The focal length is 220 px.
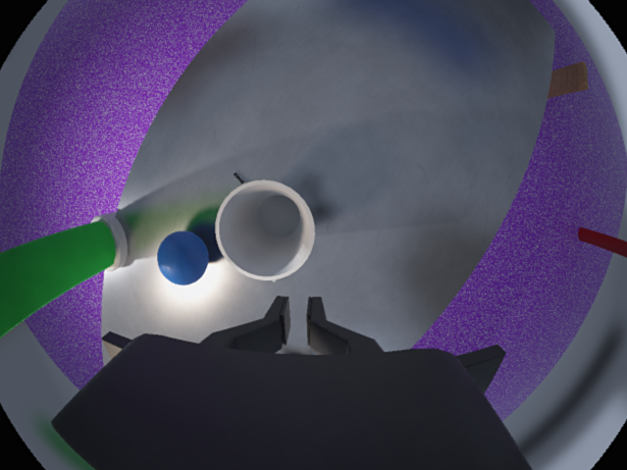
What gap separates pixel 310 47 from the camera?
0.204 m

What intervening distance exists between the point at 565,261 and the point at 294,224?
2542 mm

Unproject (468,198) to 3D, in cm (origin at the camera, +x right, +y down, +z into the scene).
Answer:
(20.8, -5.0, 24.8)

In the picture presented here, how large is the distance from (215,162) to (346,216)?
0.165m

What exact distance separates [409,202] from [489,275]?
1.341 m

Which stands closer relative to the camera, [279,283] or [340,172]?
[340,172]

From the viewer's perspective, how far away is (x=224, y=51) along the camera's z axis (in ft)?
0.660

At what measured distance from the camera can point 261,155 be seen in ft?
0.769

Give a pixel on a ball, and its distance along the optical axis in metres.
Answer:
[183, 258], 0.200 metres

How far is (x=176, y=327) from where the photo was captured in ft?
0.933

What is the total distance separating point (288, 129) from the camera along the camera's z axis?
0.229 metres

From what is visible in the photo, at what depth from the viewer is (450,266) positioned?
26.9cm

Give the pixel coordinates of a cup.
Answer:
(265, 229)

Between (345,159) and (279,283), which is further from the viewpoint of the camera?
(279,283)

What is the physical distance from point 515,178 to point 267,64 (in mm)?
390

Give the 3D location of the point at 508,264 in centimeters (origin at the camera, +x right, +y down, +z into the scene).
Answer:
(129.5, 19.5, 107.8)

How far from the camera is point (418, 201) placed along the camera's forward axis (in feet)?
0.815

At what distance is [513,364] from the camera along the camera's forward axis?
1.345 m
